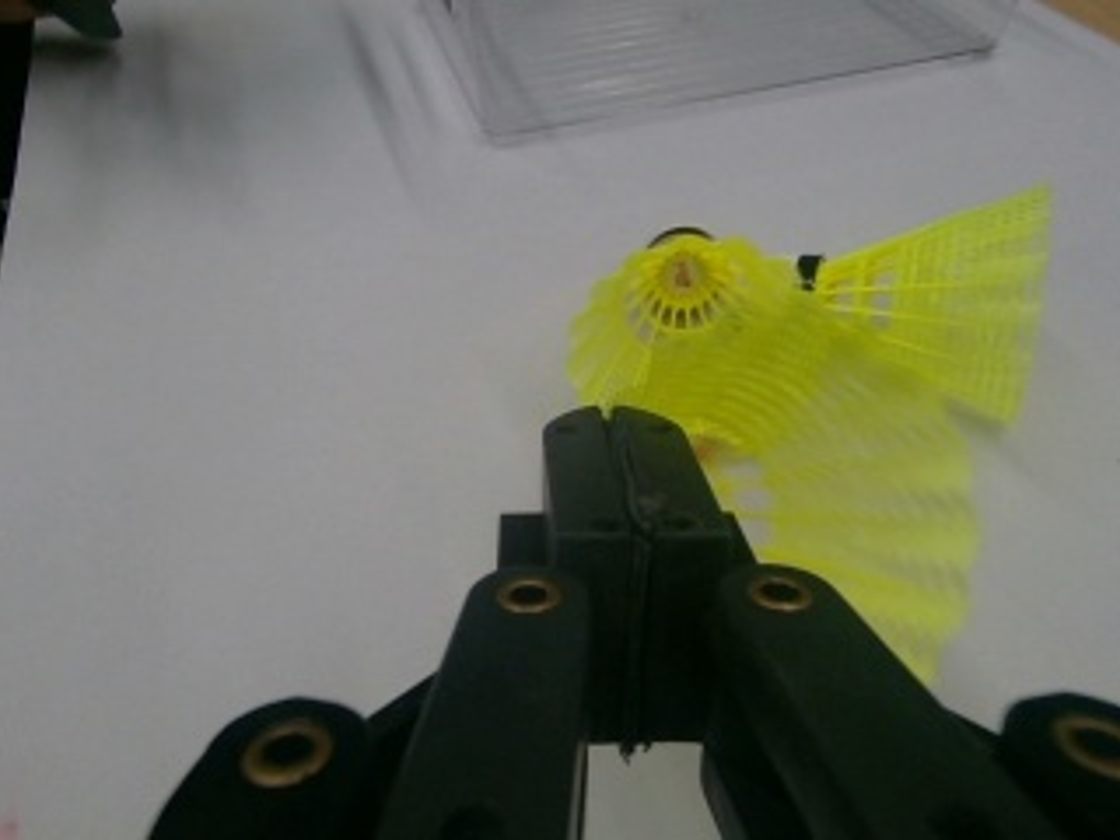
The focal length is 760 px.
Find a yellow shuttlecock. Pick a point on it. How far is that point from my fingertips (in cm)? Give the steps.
Where the fingertips would meet: pixel (600, 478), depth ≈ 11.2 cm
Yellow shuttlecock: pixel (936, 288), depth ≈ 19.5 cm
Forward = object depth - fingertip depth = 19.5 - 11.2 = 8.3 cm
Right of the fingertips ≈ 9.3 cm
Down from the fingertips ≈ -4.3 cm
Total distance = √(forward² + right² + down²) = √(8.3² + 9.3² + (-4.3)²) = 13.2 cm
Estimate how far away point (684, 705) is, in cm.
8.1
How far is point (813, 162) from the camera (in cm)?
30.3
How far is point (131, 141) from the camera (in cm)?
32.2
